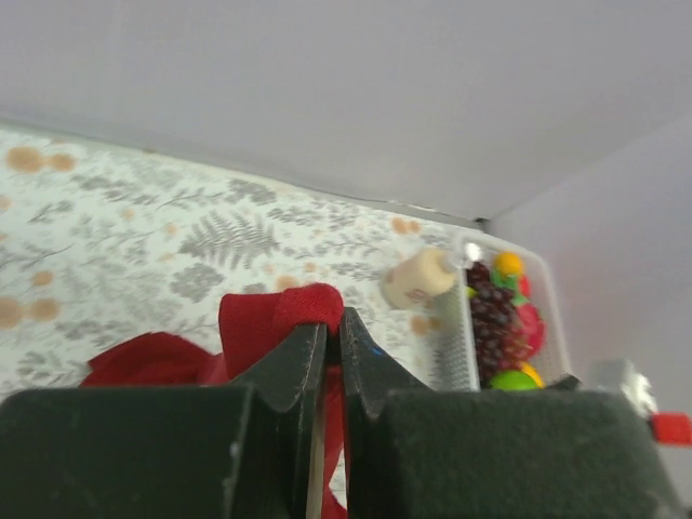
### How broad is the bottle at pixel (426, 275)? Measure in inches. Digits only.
2.9

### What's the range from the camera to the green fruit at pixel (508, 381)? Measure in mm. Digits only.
678

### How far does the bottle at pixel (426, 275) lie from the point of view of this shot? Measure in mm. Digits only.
676

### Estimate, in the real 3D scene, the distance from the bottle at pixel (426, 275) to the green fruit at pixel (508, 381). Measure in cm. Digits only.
21.7

